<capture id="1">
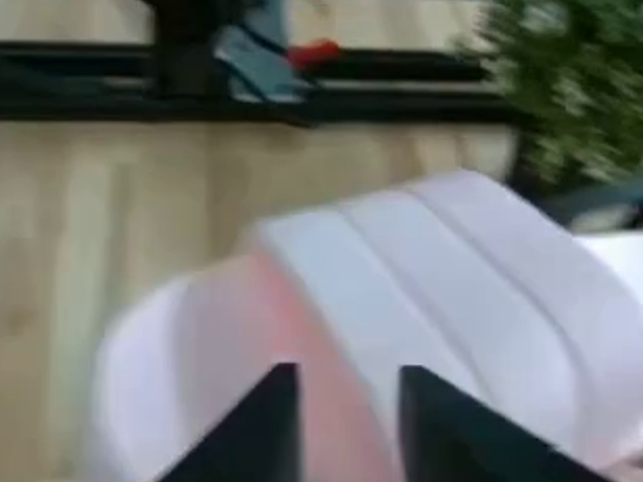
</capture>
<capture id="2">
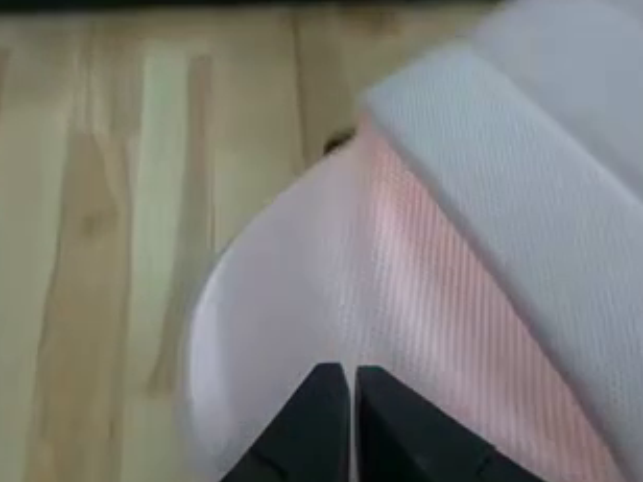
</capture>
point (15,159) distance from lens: 39.5 cm
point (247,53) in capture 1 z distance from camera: 51.5 cm
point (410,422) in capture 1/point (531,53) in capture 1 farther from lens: point (531,53) in capture 1
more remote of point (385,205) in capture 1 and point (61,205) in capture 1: point (61,205) in capture 1
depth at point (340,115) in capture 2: 42.6 cm
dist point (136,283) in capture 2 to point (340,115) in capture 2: 16.4 cm
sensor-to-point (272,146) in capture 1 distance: 53.2 cm
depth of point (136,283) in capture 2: 35.3 cm
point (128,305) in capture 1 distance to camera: 42.3 cm
